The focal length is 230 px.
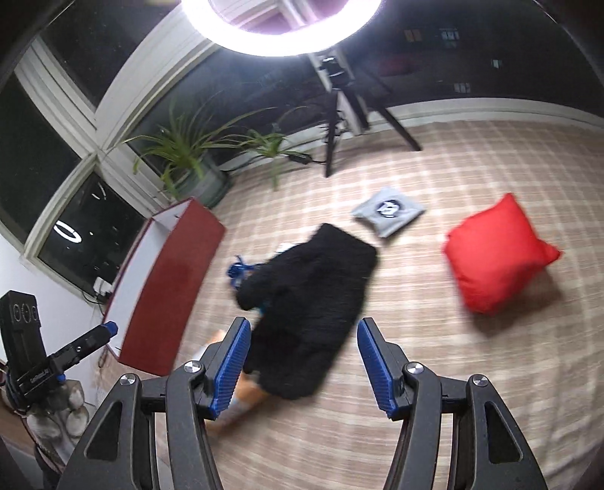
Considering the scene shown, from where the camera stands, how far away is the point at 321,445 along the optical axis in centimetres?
18.0

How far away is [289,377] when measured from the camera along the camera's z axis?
218 millimetres

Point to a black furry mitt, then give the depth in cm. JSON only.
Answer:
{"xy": [313, 301], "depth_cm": 24.6}

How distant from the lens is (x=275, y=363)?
225mm

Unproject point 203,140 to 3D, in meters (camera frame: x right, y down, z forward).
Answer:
(-0.234, -0.290, 0.465)

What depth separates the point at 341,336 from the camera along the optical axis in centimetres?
22.7

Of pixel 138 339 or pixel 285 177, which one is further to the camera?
pixel 285 177

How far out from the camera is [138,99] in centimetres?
36.4

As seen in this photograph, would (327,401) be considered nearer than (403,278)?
Yes

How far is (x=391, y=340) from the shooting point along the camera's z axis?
211 mm

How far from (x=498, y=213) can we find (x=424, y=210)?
107 mm

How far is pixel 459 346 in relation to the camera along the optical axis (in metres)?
0.173

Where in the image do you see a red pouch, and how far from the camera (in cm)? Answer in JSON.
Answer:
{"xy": [495, 252], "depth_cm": 15.9}

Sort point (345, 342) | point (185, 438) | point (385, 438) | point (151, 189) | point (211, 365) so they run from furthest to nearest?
point (151, 189), point (345, 342), point (385, 438), point (211, 365), point (185, 438)

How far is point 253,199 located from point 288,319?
1.018ft

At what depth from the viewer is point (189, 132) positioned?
447mm

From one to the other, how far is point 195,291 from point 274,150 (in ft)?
1.001

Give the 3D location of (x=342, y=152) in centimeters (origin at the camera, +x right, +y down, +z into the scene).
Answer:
(7.8, -21.5, 41.8)

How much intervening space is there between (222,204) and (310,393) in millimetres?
462
